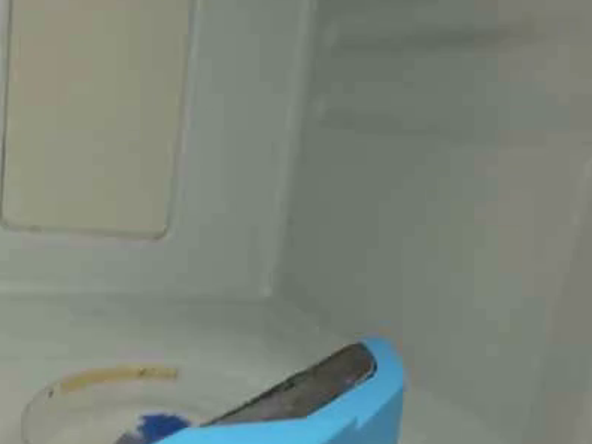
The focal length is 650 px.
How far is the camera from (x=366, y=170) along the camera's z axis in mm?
365

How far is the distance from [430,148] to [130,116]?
0.176 metres

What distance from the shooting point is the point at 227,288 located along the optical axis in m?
0.424

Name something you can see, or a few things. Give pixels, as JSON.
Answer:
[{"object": "clear petri dish", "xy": [84, 422]}]

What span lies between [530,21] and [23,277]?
0.956ft

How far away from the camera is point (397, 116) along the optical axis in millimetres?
346

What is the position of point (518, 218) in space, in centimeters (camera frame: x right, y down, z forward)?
(9.0, -0.1, 26.7)

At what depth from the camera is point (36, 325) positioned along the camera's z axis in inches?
12.85

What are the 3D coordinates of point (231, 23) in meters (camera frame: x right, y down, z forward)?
(-0.039, -0.120, 0.405)

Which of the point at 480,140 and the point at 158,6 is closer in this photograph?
the point at 480,140

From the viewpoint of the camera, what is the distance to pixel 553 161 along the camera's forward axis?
25.5cm

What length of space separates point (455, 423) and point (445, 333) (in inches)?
1.62

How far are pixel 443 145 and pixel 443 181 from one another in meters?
0.017

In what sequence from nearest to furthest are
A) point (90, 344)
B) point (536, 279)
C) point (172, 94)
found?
1. point (536, 279)
2. point (90, 344)
3. point (172, 94)

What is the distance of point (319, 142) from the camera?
0.410 m

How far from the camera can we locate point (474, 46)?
0.991 feet

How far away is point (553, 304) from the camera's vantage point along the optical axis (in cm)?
24.5
